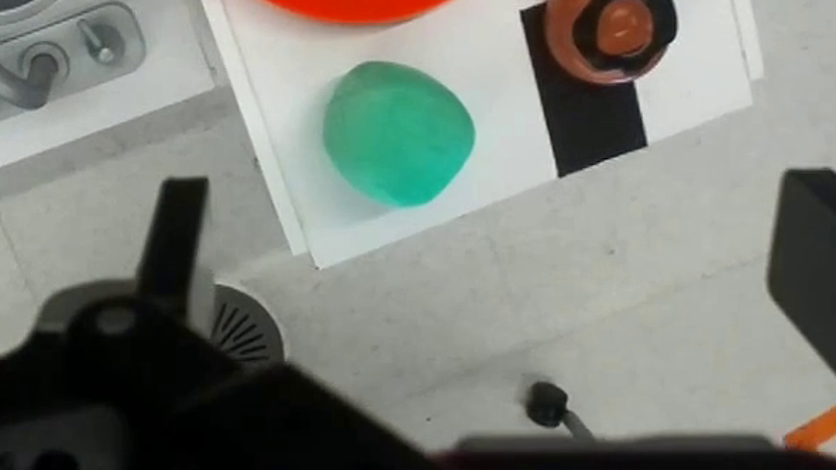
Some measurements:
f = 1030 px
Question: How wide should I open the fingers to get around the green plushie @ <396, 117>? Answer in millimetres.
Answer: 63 mm

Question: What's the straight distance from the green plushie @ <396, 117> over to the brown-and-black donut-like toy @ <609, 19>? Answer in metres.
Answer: 0.114 m

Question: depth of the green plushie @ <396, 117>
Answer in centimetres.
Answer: 44.2 cm

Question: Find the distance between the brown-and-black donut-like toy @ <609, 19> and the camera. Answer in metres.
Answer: 0.474 m

